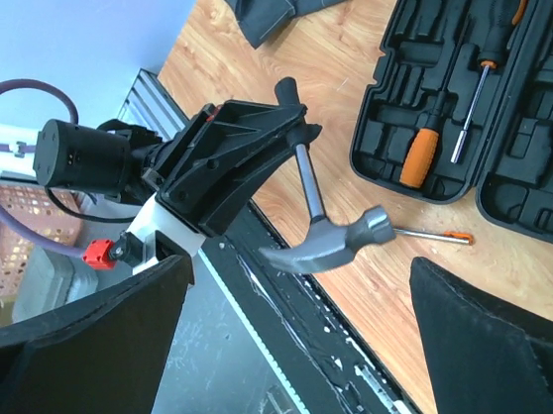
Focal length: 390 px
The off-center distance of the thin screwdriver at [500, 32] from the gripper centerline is 19 cm to the right.
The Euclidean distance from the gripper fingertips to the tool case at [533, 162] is 29 cm.
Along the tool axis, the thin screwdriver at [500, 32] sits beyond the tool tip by 29 cm.
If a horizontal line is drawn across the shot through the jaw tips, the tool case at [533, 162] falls above it.
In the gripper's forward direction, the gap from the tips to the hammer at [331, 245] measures 4 cm.
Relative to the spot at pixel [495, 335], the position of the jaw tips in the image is higher.
